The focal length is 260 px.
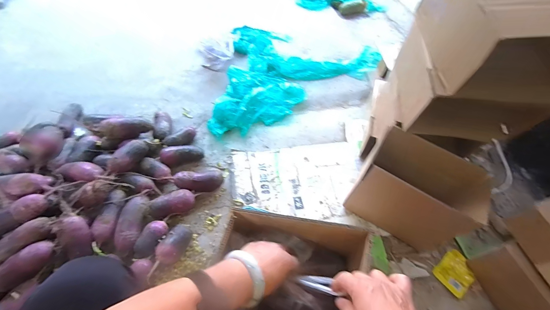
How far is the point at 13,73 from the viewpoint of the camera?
105.2 centimetres

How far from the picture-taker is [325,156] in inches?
35.88

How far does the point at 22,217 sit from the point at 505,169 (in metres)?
1.390

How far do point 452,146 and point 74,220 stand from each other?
1032 mm

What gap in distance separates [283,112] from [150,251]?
0.649 m

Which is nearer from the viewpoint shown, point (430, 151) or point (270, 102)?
point (430, 151)

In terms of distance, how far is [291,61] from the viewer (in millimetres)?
1139

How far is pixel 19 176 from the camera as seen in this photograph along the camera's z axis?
0.703 meters

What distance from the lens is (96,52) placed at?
1.201 m

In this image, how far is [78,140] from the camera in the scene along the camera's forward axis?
85.9 cm

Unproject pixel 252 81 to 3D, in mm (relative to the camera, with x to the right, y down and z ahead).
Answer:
(-90, -294, 1034)

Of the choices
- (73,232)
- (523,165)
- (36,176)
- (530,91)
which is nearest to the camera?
(530,91)

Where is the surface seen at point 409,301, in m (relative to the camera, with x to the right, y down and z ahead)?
(0.159, 0.174, 0.308)

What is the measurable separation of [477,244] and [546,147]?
1.166 feet

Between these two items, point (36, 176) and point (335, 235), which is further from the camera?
point (36, 176)

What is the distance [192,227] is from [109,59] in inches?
36.09

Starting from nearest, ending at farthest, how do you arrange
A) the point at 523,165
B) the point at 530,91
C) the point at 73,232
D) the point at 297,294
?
the point at 297,294 → the point at 530,91 → the point at 73,232 → the point at 523,165

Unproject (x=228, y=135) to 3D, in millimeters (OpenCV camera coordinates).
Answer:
(-171, -72, 943)

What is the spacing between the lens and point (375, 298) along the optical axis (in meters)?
0.294

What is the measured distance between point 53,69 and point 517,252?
1688 mm

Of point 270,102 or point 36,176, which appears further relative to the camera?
point 270,102

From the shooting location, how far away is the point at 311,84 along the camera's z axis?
1.121 metres

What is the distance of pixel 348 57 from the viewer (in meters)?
1.224
